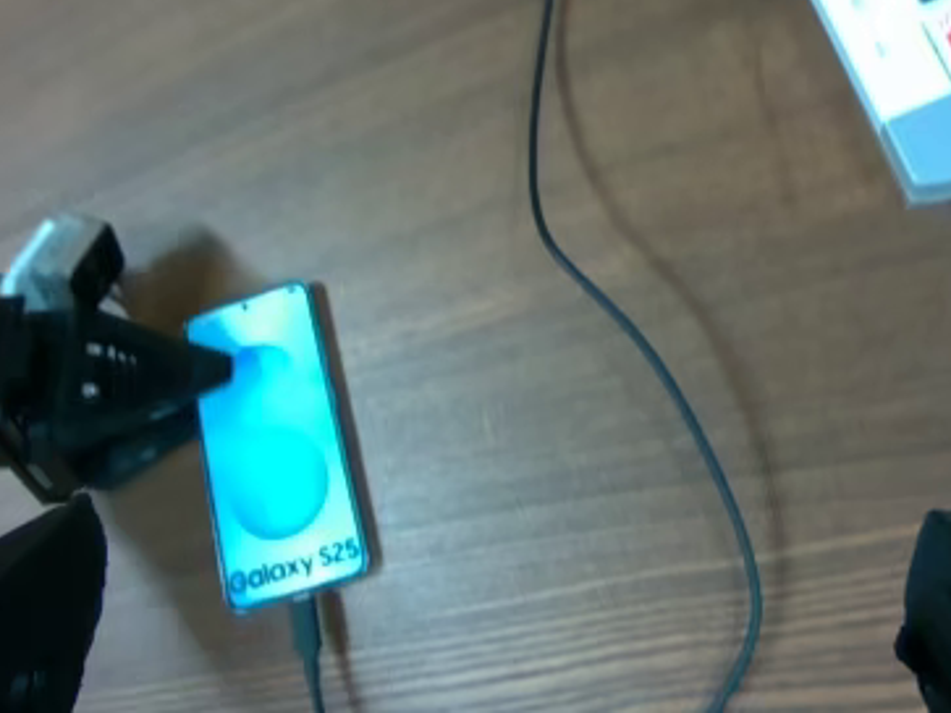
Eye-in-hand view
Physically, the phone located at (x=271, y=436) is about 14.4 centimetres in length.
From the lens, the phone located at (x=271, y=436) is about 40.9 centimetres away.
